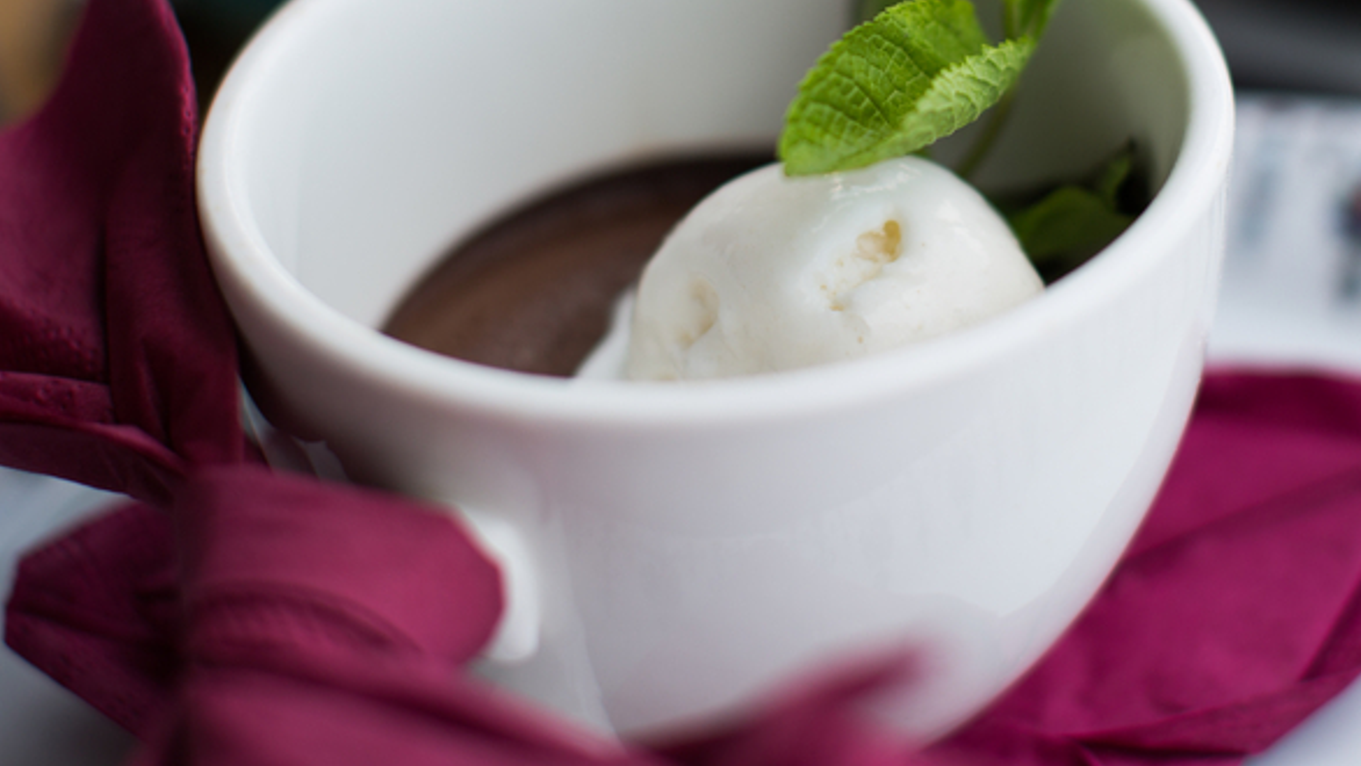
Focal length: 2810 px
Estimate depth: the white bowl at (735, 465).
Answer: 22.8 centimetres
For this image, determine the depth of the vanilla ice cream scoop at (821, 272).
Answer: 25.6 centimetres
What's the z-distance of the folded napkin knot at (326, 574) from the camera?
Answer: 22.0 centimetres
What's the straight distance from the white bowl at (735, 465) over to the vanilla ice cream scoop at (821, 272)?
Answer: 3.2 centimetres
